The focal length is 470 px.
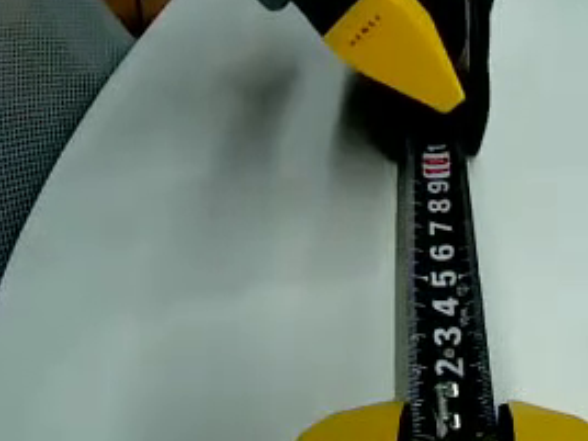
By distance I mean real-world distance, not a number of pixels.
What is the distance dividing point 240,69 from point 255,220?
119mm

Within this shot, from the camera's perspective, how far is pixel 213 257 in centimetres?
19.0

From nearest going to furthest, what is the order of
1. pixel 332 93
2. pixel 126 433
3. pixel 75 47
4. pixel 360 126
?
pixel 126 433 < pixel 360 126 < pixel 332 93 < pixel 75 47

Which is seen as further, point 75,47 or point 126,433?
point 75,47

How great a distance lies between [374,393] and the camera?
14.1 cm

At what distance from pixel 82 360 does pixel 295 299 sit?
99 millimetres

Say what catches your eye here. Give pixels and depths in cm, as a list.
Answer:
- black-numbered white tape blade [442,299]: 12.6 cm

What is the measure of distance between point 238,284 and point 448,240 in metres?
0.084

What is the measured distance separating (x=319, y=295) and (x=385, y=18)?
9.7 cm

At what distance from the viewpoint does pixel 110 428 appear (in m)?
0.157

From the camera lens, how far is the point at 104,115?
0.285m

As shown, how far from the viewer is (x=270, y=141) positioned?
22.4 cm

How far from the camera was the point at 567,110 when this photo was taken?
18.7 centimetres

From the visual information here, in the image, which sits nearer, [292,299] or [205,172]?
[292,299]

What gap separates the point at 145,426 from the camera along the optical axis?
155mm

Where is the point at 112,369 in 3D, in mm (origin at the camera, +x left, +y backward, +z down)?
(77, -172, 59)

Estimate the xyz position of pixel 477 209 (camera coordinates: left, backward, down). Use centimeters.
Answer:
(-7.0, -16.9, -0.4)

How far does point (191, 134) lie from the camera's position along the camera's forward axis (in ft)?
0.801
